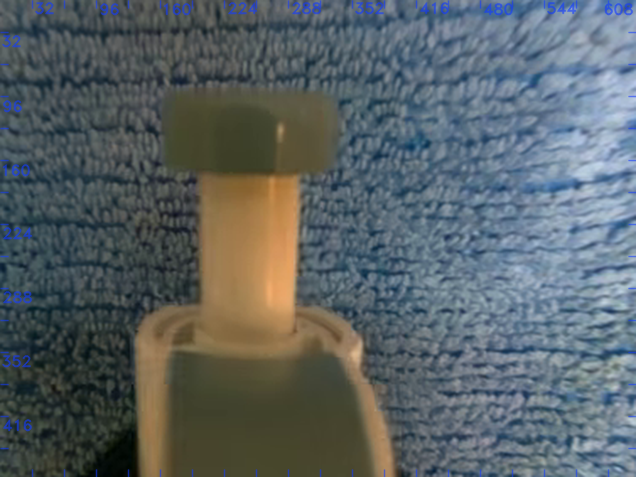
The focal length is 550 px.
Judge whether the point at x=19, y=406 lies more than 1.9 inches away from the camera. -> Yes
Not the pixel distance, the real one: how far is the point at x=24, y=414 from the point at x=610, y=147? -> About 3.9 inches.
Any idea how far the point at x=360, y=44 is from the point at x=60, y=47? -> About 1.7 inches apart.
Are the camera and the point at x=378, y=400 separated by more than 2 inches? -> Yes
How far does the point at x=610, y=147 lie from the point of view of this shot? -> Close to 3.3 inches.
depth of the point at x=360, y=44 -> Its depth is about 3.1 inches.
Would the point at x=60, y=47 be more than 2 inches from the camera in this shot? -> Yes
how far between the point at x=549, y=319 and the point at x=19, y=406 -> My estimate is 3.4 inches.
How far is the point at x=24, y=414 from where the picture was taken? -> 3.4 inches.
